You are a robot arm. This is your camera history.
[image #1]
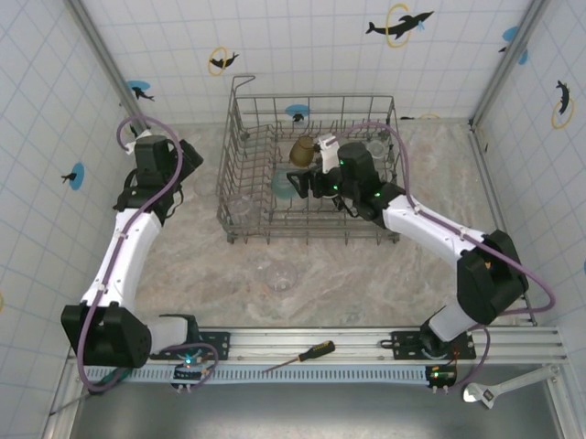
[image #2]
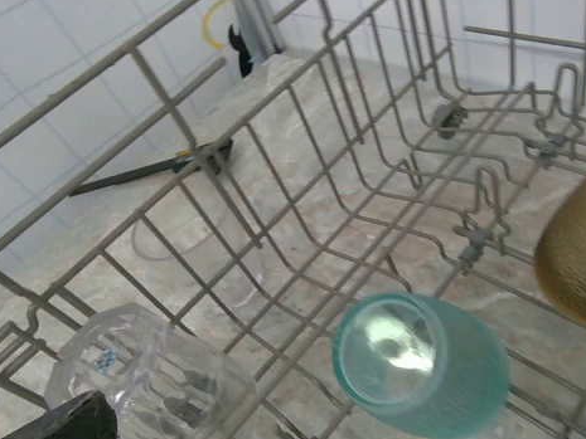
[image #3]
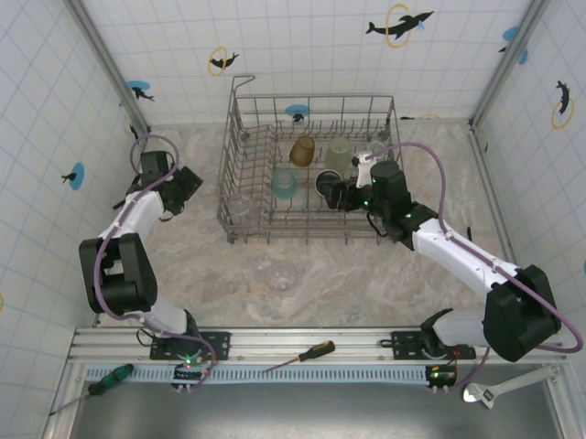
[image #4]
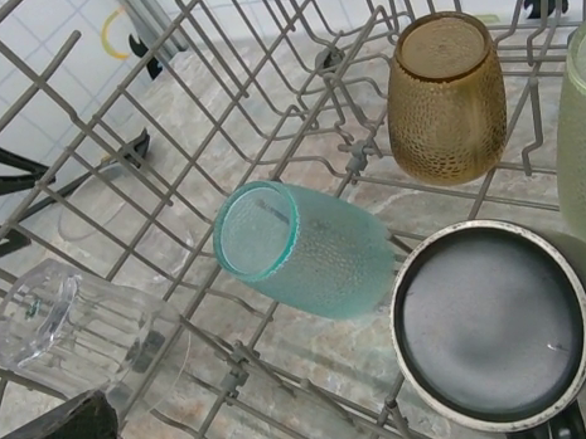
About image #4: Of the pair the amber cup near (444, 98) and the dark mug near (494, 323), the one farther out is the amber cup.
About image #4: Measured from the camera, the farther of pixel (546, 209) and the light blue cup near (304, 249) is pixel (546, 209).
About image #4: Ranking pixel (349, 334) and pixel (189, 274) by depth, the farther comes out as pixel (189, 274).
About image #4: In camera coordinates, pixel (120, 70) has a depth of 780 mm.
